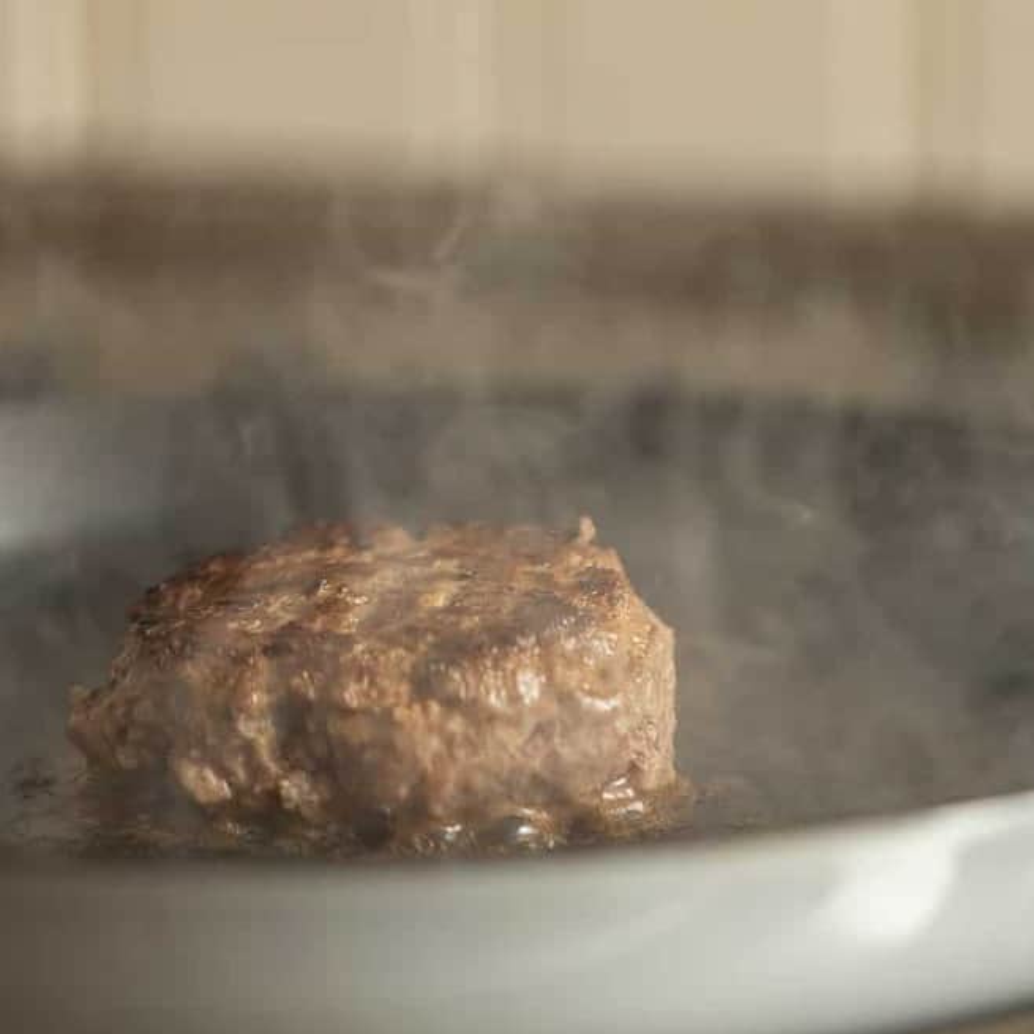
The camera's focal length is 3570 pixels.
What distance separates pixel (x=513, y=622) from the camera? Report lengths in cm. It's 61.0 cm away.
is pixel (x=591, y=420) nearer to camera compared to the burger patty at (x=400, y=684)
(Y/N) N
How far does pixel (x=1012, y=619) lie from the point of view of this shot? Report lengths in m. The depth is 0.725 m.
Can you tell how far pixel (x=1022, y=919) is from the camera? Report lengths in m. Looks like 0.487 m.
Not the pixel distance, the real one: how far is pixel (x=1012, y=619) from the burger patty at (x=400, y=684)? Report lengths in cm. 17.1 cm
